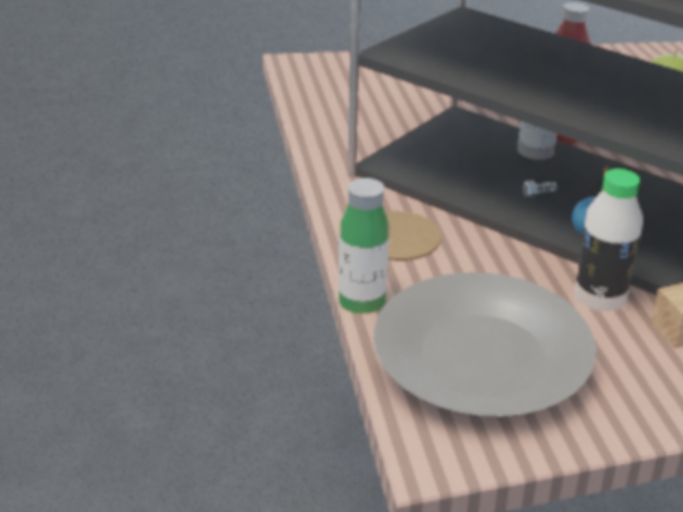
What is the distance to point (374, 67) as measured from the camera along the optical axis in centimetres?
97.1

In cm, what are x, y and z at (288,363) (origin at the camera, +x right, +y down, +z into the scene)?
(-11.5, 24.0, 221.2)

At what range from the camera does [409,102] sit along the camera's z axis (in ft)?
4.006

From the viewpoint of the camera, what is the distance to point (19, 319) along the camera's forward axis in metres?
2.348

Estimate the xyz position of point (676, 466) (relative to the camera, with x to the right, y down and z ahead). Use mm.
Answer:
(260, 166, 723)

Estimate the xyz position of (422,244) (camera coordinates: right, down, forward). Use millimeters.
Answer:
(79, -11, 942)

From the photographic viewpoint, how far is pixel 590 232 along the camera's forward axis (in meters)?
0.829

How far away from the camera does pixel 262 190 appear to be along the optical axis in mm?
2841

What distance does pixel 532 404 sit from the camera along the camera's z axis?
0.733 metres

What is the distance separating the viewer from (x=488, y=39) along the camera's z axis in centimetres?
102.8

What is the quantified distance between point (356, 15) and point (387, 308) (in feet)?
1.028

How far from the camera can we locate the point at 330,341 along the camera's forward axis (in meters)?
2.275

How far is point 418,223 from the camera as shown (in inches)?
38.28
